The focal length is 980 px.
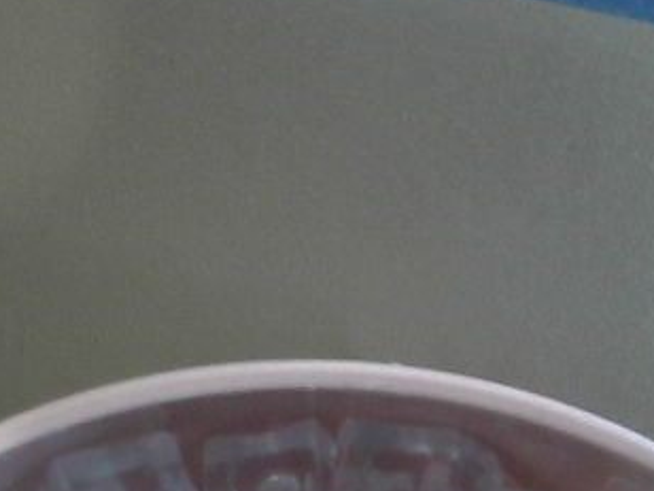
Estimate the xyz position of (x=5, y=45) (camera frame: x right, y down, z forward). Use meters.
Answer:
(-0.073, -0.045, 0.219)

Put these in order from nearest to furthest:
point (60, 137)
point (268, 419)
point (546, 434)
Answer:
point (546, 434) → point (268, 419) → point (60, 137)

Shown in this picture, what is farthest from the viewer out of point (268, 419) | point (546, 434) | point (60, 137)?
point (60, 137)

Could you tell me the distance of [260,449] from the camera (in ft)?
0.592

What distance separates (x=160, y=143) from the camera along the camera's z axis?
0.222 m

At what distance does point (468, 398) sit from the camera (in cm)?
12.7

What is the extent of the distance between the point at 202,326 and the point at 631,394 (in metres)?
0.099

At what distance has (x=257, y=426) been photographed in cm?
18.0

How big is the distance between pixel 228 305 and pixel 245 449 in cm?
4.9

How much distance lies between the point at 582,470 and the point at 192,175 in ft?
0.367

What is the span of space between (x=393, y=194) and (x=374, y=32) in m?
0.037

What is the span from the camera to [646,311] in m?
0.232

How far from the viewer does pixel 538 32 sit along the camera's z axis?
23.0 cm

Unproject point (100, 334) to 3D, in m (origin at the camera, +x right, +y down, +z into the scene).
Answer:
(-0.052, 0.020, 0.220)

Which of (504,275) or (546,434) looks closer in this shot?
(546,434)

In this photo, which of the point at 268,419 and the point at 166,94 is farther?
the point at 166,94

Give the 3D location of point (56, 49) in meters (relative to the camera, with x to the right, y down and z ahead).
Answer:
(-0.061, -0.044, 0.220)

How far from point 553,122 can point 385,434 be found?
0.302 ft

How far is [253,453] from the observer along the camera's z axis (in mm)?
180

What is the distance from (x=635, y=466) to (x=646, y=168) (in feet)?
0.375

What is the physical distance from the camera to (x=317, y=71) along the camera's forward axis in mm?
226

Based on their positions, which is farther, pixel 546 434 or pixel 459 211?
pixel 459 211

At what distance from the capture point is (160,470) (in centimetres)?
17.5
